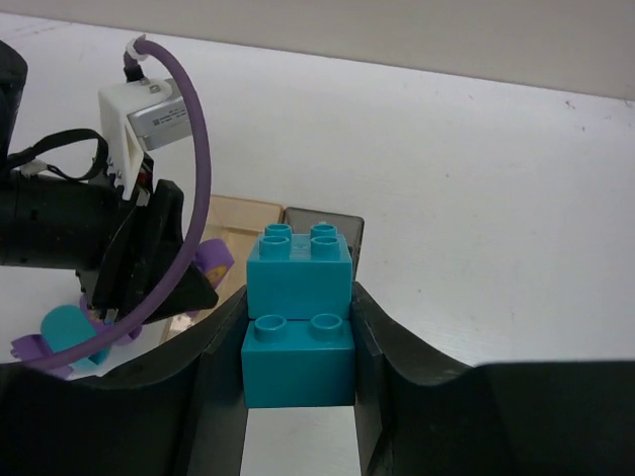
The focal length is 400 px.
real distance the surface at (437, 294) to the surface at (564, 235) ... 171 millimeters
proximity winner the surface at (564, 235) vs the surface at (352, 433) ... the surface at (352, 433)
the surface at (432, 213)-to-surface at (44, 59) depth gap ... 105 millimeters
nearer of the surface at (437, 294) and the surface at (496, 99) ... the surface at (437, 294)
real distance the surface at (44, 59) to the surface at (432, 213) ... 588 millimeters
